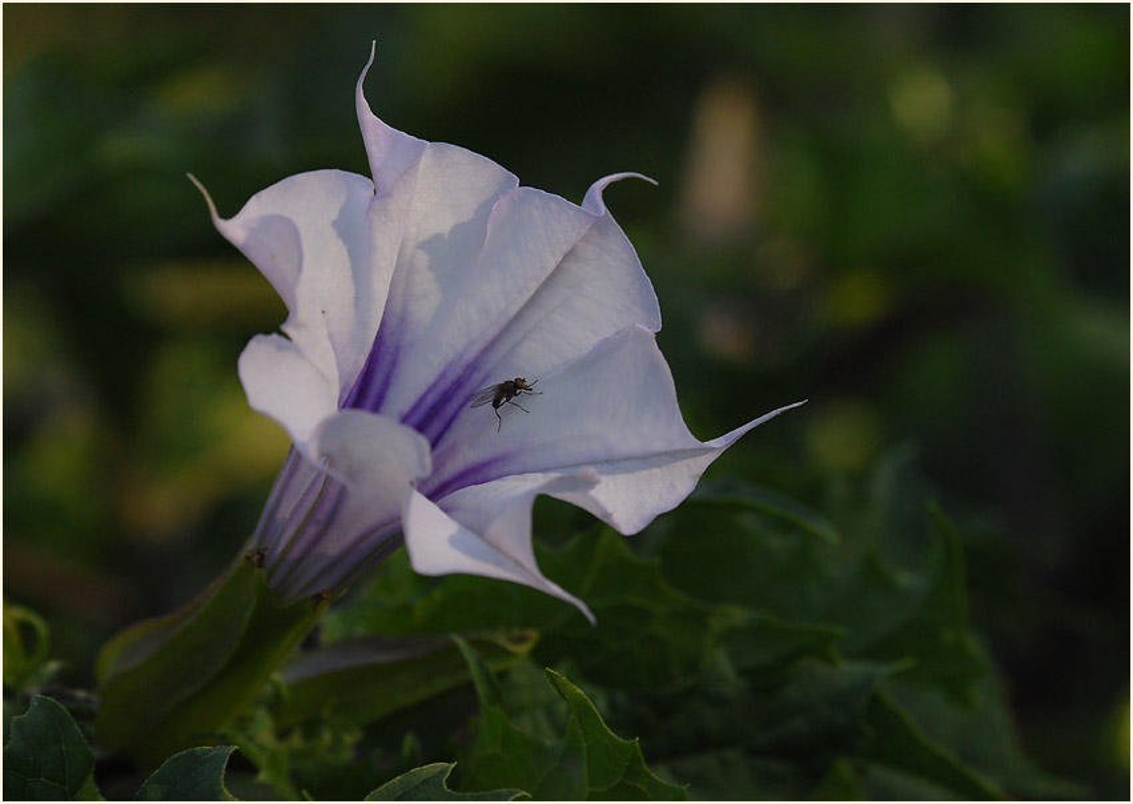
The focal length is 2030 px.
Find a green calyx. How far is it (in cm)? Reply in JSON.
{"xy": [196, 664], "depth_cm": 19.7}
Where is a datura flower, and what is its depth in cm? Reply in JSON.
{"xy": [429, 349], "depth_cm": 19.9}
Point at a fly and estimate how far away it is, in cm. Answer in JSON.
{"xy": [503, 396], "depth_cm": 19.6}
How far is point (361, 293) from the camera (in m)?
0.190
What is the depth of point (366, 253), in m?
0.189
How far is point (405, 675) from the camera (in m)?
0.206
